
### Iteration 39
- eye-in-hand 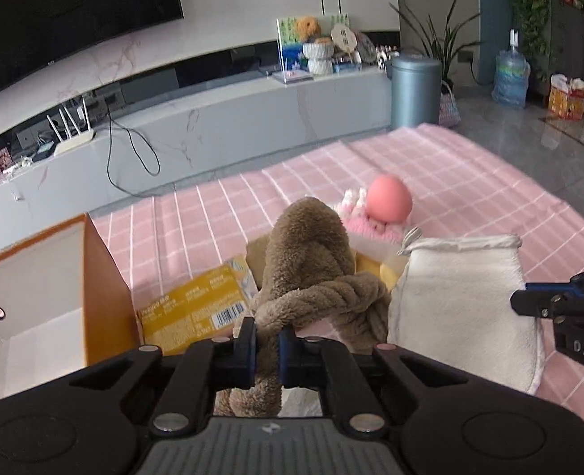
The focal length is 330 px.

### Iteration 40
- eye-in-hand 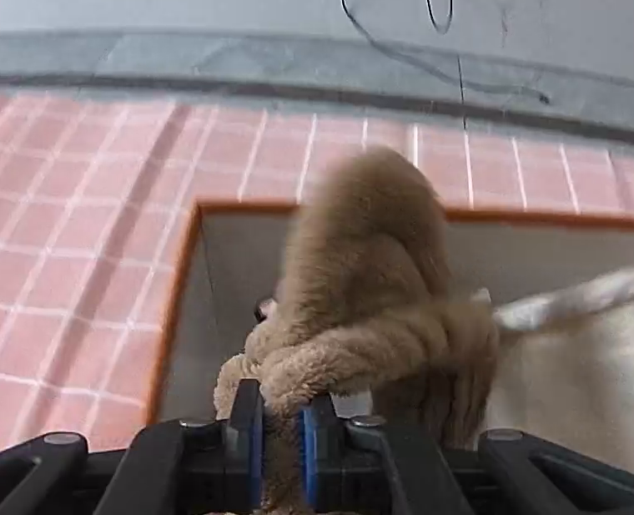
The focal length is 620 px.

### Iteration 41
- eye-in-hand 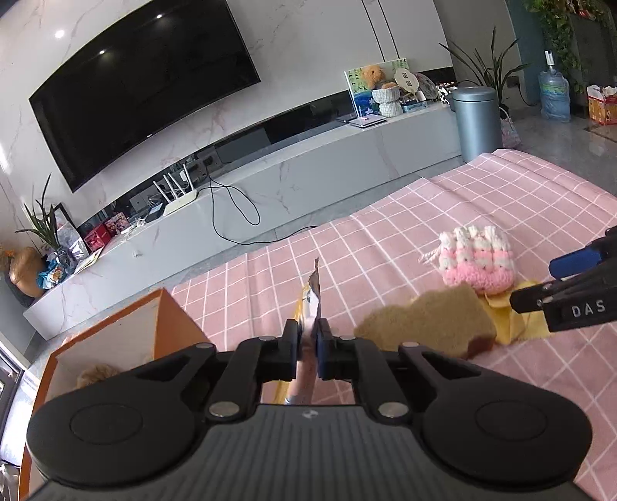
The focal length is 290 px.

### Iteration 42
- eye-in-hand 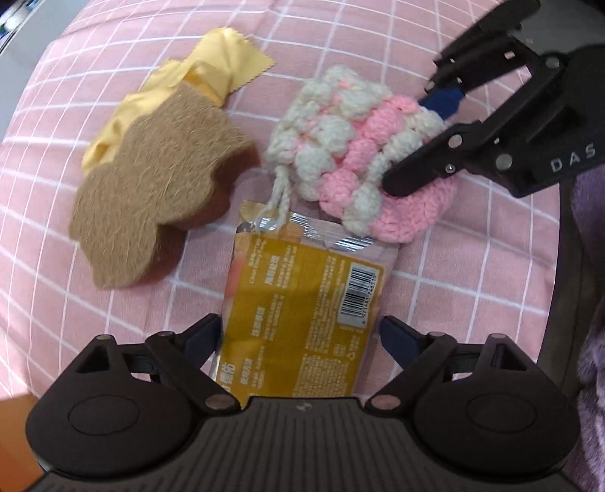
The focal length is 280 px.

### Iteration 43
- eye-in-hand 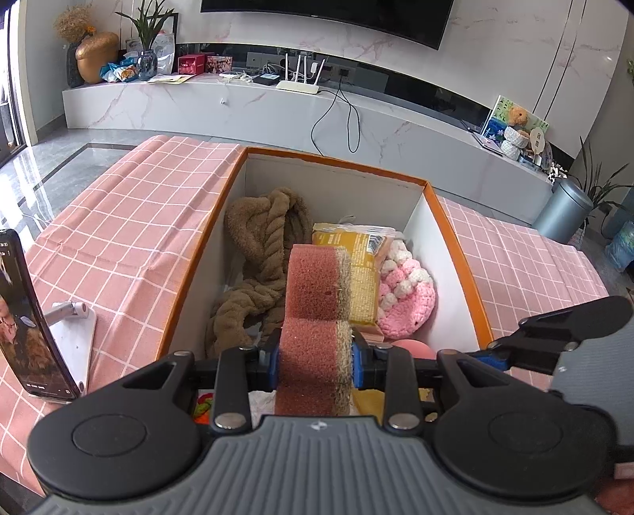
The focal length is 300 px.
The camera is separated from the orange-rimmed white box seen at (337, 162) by 0.3 m.
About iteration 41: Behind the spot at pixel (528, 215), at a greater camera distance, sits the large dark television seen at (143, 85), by 0.7 m.
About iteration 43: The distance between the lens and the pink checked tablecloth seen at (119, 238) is 0.3 m.
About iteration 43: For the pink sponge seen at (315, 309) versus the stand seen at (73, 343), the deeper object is the stand.
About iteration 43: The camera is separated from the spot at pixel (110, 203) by 0.4 m.
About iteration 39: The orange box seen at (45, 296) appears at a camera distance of 0.3 m.
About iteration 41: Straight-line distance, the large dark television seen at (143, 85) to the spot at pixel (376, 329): 1.5 m.
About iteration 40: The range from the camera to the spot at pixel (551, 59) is 1.3 m.
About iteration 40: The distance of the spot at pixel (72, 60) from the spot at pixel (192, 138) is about 1.0 m.
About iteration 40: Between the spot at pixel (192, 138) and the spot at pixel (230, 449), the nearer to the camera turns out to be the spot at pixel (230, 449).
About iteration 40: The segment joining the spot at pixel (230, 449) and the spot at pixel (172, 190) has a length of 0.3 m.
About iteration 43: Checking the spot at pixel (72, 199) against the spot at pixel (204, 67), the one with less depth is the spot at pixel (72, 199).
